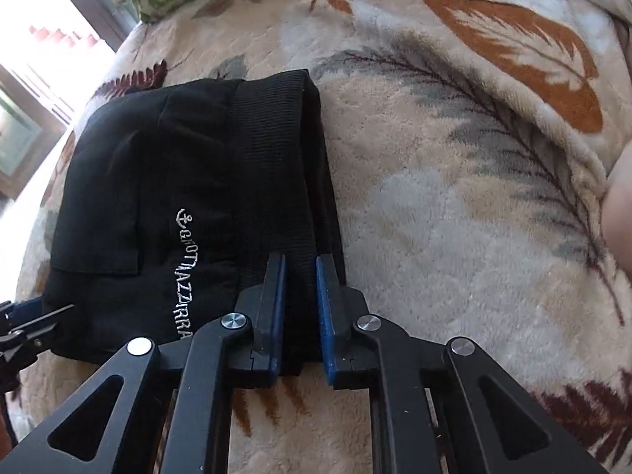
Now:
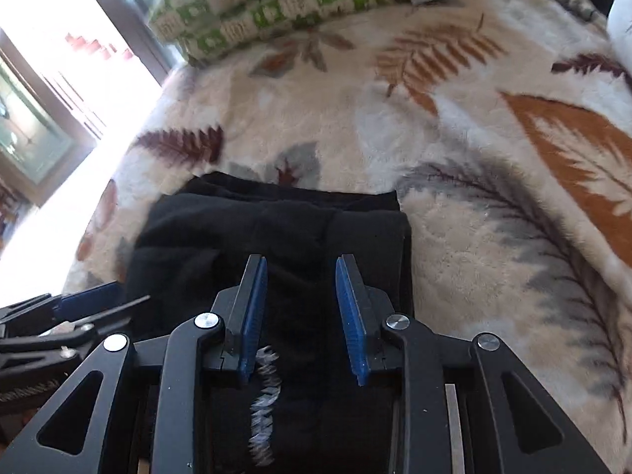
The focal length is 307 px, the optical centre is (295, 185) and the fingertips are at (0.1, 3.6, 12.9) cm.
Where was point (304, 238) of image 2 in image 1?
[211, 105]
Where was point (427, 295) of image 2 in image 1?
[342, 154]
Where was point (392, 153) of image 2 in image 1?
[311, 49]
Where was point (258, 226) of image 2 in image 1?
[170, 100]
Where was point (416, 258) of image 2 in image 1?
[330, 124]
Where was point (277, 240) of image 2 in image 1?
[186, 110]
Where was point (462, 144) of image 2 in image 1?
[374, 30]
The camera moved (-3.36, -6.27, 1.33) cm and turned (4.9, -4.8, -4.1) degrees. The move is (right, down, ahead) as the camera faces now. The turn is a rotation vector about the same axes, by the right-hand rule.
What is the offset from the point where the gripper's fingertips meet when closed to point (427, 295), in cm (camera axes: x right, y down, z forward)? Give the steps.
Same point in image 1: (342, 154)
Lens distortion: too large to triangulate
Depth: about 15.2 cm
Right of the camera: about 7.4 cm
Down from the camera: about 6.1 cm
Offset = (right, down, depth) - fingertips = (7.4, 6.1, 15.2) - (0.1, 3.6, 12.9) = (7.3, 2.5, 2.3) cm
Between the fingers? no
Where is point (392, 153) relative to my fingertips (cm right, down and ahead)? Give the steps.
Same point in image 1: (311, 49)
Lens distortion: too large to triangulate
Depth: about 21.9 cm
Right of the camera: about 7.2 cm
Down from the camera: about -2.4 cm
Offset = (right, down, depth) - fingertips = (7.2, -2.4, 21.9) - (0.1, 3.6, 12.9) = (7.1, -6.0, 9.0) cm
Between the fingers? no
